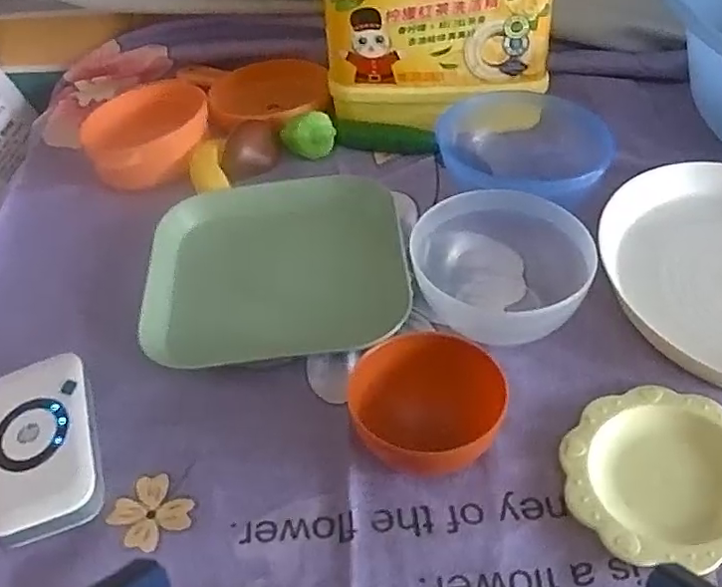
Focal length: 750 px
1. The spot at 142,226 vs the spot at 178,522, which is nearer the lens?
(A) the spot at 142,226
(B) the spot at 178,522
B
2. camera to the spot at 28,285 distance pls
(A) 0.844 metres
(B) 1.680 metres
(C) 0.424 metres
C
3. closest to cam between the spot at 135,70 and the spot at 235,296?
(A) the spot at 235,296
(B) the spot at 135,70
A
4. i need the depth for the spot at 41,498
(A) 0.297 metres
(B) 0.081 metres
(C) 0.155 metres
A
